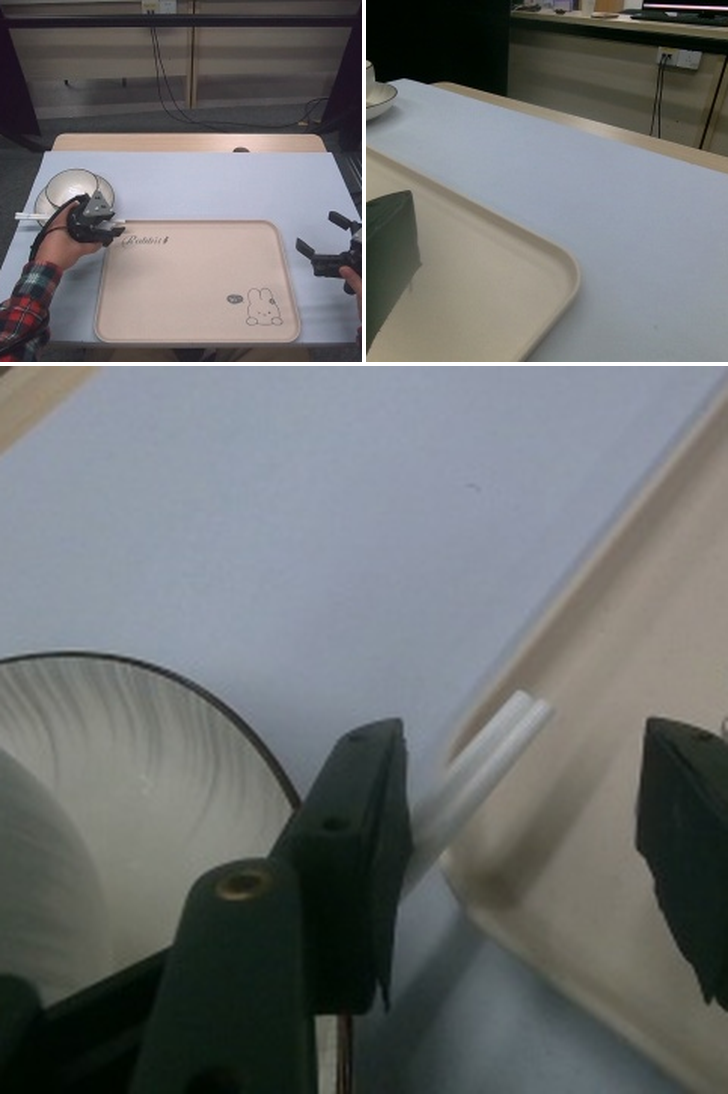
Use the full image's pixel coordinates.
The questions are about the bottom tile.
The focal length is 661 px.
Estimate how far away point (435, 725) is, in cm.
16.2
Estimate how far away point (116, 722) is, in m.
0.158
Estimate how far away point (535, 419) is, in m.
0.200
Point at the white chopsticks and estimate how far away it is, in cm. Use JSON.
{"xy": [480, 773], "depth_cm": 9.9}
